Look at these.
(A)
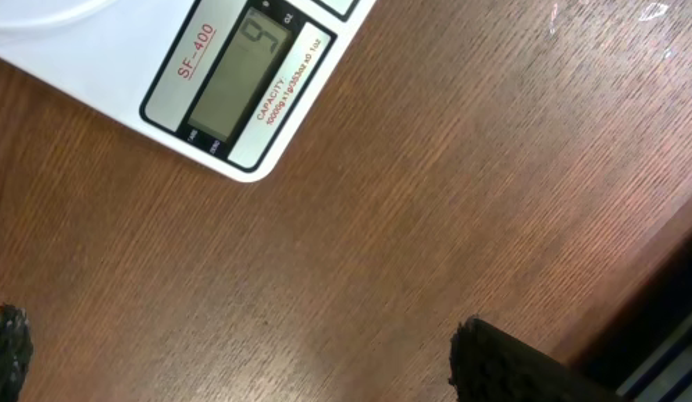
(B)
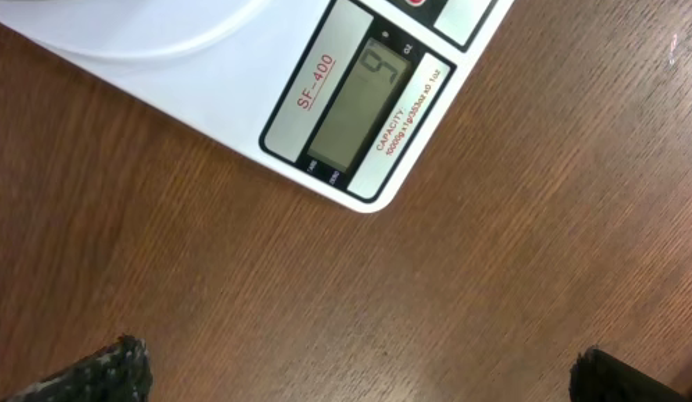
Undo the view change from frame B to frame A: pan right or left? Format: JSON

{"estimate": "left"}

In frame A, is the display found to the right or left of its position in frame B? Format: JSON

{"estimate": "left"}

